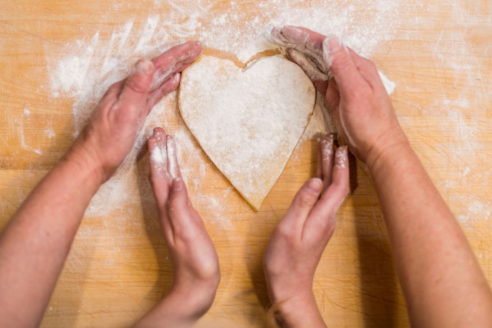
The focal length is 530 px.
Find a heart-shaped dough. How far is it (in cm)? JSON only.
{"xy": [246, 117], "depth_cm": 66.2}
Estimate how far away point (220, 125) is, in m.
0.662
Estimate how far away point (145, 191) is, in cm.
67.1
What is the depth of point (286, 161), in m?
0.664
